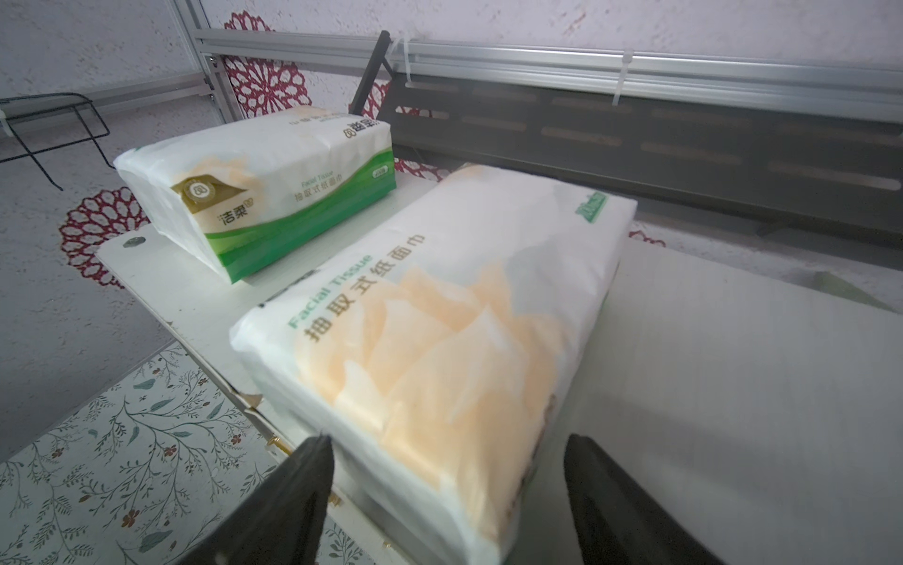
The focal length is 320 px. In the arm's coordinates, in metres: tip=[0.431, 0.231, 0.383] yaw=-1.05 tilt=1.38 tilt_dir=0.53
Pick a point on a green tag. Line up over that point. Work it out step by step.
Green tag: pixel (590, 206)
Where the gripper would land: (449, 457)
Offset right in the picture ≈ 0.064 m
Offset up in the picture ≈ 0.085 m
Picture right, in the arm's axes = (cos(yaw), sin(yaw)) = (cos(-1.05), sin(-1.05)) = (0.498, -0.867)
Picture up, in the arm's axes = (-sin(yaw), cos(yaw)) = (0.867, 0.498)
Move = offset right × picture right + offset up × picture up = 0.064 × (0.498, -0.867) + 0.085 × (0.867, 0.498) = (0.106, -0.013) m
New position = tip + move = (0.431, 0.231) + (0.106, -0.013) = (0.537, 0.218) m
Distance to move = √(0.106² + (-0.013)²) = 0.107 m
Lined up already (within 0.02 m)? 0.107 ≥ 0.02, so no
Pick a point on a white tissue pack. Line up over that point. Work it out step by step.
White tissue pack: pixel (242, 187)
Where the gripper would land: (449, 457)
Offset right in the picture ≈ -0.104 m
Offset up in the picture ≈ 0.108 m
Picture right, in the arm's axes = (cos(yaw), sin(yaw)) = (cos(-1.05), sin(-1.05)) = (0.498, -0.867)
Picture up, in the arm's axes = (-sin(yaw), cos(yaw)) = (0.867, 0.498)
Move = offset right × picture right + offset up × picture up = -0.104 × (0.498, -0.867) + 0.108 × (0.867, 0.498) = (0.042, 0.144) m
New position = tip + move = (0.431, 0.231) + (0.042, 0.144) = (0.473, 0.375) m
Distance to move = √(0.042² + 0.144²) = 0.150 m
Lined up already (within 0.02 m)? 0.150 ≥ 0.02, so no
